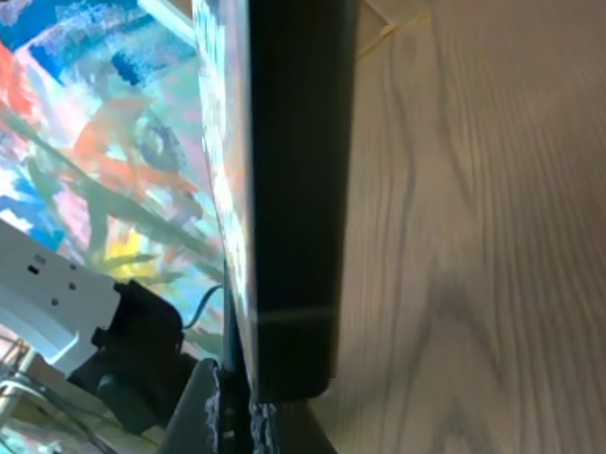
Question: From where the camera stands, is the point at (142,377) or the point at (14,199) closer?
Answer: the point at (142,377)

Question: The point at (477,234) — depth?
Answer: approx. 39 cm

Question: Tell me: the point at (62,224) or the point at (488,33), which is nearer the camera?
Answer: the point at (488,33)

